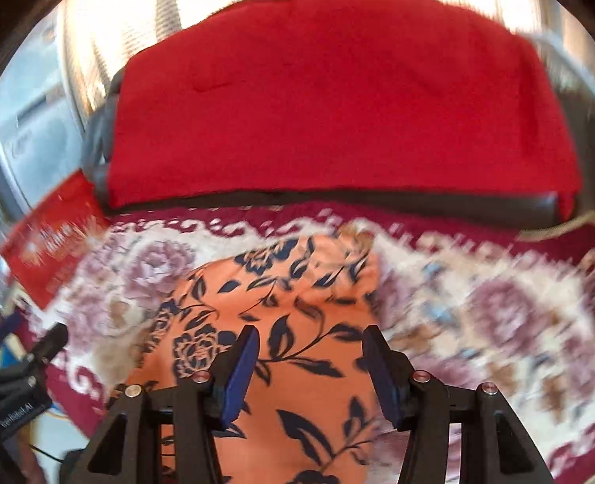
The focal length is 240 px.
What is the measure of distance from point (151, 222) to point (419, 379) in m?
0.55

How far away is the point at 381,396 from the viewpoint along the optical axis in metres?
0.07

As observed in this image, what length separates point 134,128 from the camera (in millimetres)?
501

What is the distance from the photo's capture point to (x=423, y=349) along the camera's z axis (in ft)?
0.70

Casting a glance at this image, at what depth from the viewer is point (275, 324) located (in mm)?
205

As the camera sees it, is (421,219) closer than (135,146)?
Yes

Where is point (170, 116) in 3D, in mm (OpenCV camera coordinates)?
(-301, -303, 466)

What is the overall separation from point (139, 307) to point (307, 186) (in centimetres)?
34.0

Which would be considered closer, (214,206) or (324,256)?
(324,256)

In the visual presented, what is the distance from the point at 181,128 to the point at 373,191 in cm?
43.2

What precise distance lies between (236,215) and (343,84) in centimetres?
31.2

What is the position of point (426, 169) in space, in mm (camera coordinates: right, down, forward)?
(215, -127, 354)

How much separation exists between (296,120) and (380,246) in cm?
26.5

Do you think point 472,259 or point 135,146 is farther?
point 135,146

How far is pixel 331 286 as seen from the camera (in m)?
0.22

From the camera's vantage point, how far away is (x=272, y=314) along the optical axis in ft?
0.70

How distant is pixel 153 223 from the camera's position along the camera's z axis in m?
0.47

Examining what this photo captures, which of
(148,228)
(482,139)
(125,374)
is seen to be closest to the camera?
(125,374)

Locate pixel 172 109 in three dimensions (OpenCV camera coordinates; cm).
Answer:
(-29.9, -32.3, 46.2)

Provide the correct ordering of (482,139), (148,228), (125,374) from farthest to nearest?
(148,228)
(482,139)
(125,374)

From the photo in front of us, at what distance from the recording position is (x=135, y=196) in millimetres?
527

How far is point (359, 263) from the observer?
0.769ft

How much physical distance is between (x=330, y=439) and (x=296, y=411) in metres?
0.03
